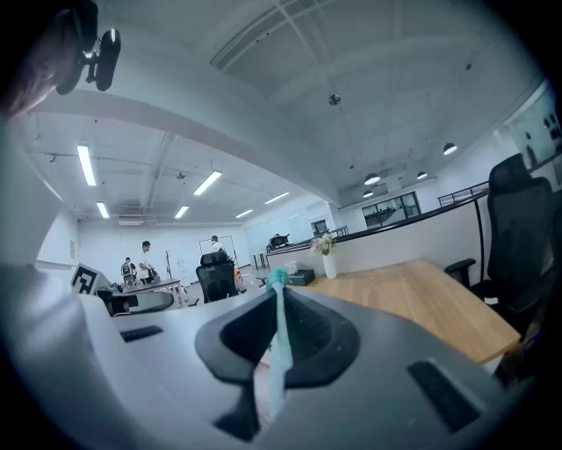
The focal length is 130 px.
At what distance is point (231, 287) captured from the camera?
58.48 inches

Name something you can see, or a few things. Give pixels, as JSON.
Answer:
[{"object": "pouch", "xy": [278, 289]}]

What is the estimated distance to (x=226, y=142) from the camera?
1147 mm

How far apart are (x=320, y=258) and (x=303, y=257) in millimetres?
144

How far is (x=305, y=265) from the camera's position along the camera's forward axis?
100.5 centimetres

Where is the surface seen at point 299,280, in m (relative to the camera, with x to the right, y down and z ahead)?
(0.128, 0.422, 0.865)

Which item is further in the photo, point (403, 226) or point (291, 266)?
point (291, 266)

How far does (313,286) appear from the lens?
31.29 inches

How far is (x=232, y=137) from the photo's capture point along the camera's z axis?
1118 millimetres

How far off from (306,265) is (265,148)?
1.46 meters

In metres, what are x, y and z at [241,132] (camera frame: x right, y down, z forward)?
(-0.432, -0.960, 1.258)

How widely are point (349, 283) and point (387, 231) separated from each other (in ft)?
1.34

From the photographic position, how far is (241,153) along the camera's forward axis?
1357 millimetres

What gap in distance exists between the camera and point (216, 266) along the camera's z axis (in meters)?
1.55

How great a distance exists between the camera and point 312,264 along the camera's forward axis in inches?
38.24

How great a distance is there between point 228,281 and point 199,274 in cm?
38.7

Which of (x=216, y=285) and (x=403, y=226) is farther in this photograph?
(x=216, y=285)

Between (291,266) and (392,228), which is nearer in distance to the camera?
(392,228)
